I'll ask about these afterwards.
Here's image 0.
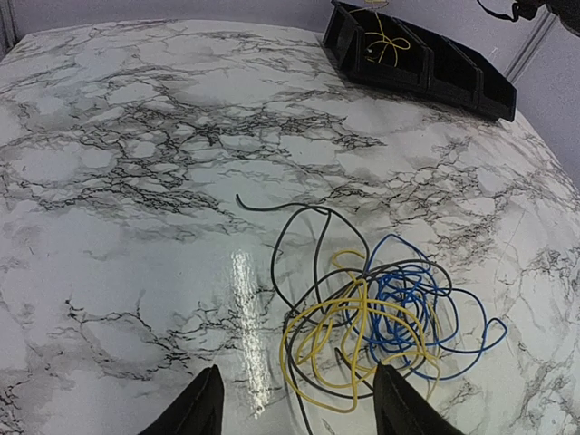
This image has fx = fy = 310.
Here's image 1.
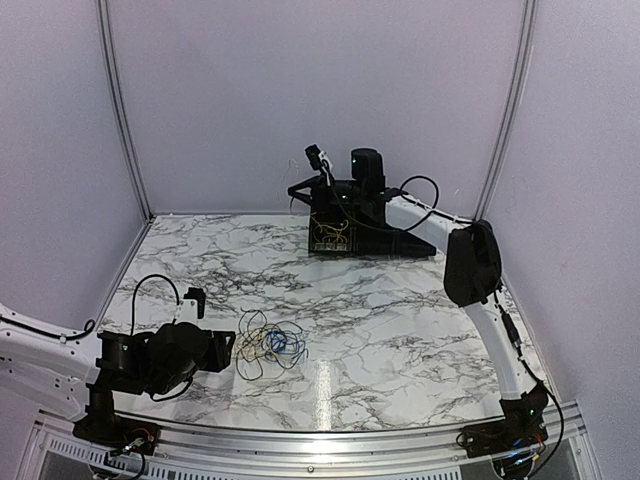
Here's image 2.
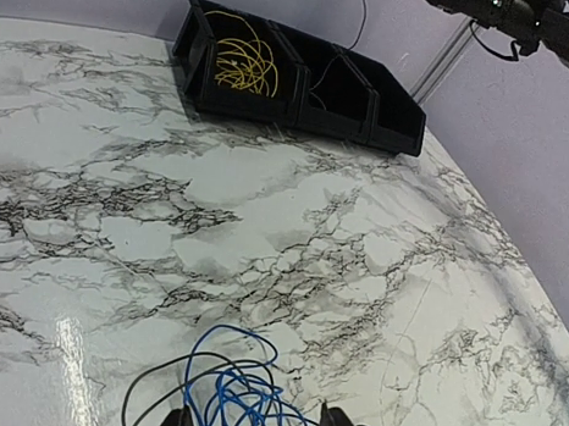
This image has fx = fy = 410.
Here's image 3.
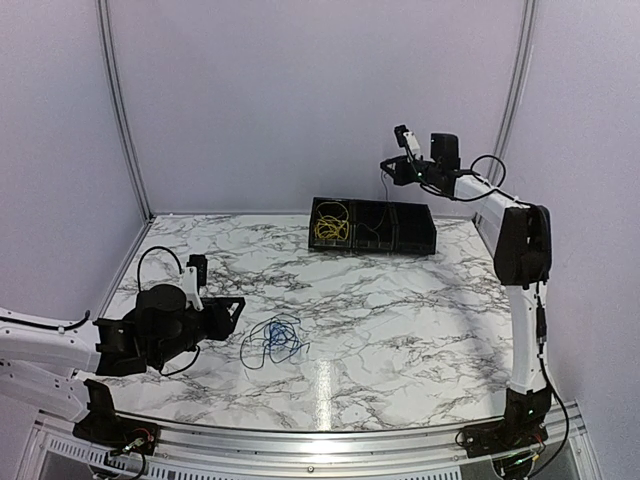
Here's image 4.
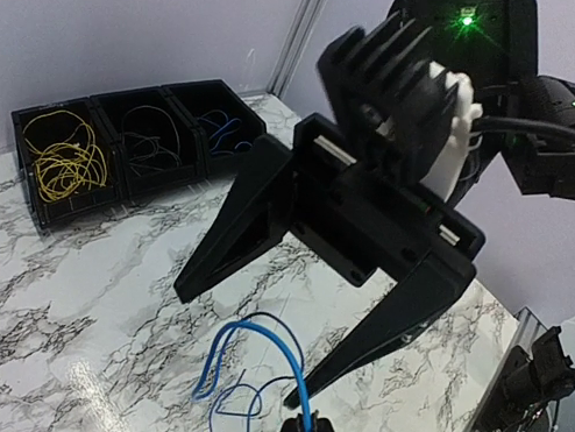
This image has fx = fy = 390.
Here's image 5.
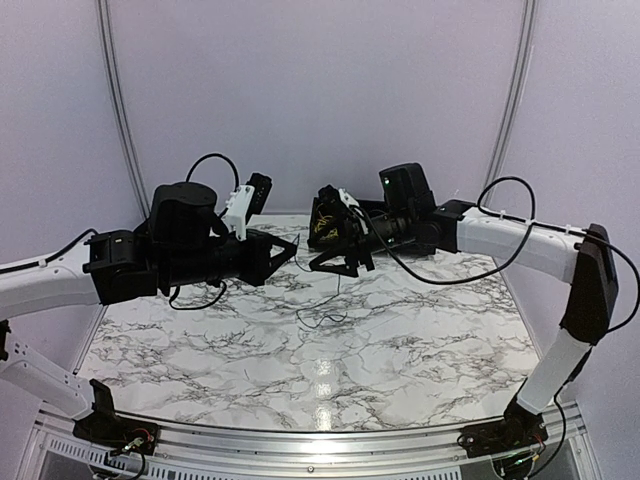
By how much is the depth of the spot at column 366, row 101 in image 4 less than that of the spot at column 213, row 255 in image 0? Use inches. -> 4.4
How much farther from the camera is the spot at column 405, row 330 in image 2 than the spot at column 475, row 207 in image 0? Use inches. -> 2.5
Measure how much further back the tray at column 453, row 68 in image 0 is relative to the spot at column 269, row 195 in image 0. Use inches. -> 8.1
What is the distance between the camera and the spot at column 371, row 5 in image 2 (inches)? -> 25.6
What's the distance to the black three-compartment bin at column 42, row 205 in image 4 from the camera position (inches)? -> 15.8
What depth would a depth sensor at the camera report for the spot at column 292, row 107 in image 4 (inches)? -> 35.1
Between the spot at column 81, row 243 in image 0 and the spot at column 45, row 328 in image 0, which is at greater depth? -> spot at column 81, row 243 in image 0
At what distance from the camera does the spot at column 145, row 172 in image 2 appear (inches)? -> 13.5
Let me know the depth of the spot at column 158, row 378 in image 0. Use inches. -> 6.1
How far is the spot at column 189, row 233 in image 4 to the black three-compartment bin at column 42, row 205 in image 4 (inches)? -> 7.7
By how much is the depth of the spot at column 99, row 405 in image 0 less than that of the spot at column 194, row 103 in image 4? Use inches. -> 19.7
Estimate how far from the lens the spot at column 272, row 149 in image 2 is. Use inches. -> 18.4
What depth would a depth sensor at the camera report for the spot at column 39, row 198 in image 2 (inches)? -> 10.6
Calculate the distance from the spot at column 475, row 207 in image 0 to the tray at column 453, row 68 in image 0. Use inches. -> 12.1
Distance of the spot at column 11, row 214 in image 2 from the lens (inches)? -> 9.8
